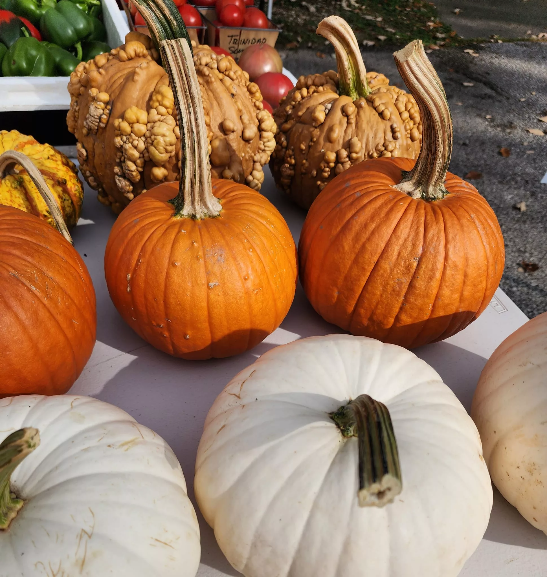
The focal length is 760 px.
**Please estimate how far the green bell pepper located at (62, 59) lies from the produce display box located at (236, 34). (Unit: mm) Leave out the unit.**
331

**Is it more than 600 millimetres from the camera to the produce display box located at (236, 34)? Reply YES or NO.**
YES

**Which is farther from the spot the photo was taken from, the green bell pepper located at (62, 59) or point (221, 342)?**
green bell pepper located at (62, 59)

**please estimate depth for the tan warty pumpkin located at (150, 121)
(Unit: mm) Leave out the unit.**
784

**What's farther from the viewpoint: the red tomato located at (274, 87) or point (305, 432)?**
red tomato located at (274, 87)

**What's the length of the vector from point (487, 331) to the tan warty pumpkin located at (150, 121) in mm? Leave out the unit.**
424

